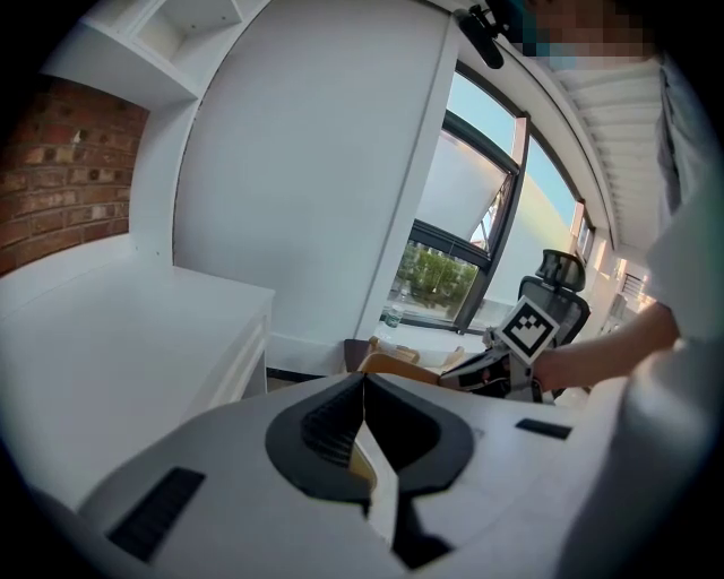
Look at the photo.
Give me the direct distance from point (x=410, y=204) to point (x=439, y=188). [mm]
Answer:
My estimate is 565 millimeters.
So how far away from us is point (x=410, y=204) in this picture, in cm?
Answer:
Close to 71.6 centimeters.
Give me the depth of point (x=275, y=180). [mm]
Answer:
Roughly 602 millimeters from the viewpoint.
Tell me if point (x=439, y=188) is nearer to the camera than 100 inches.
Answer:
yes
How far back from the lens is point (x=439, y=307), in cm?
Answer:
Depth: 136.7 centimeters.
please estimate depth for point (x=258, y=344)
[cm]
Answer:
Approximately 38.5 centimeters.
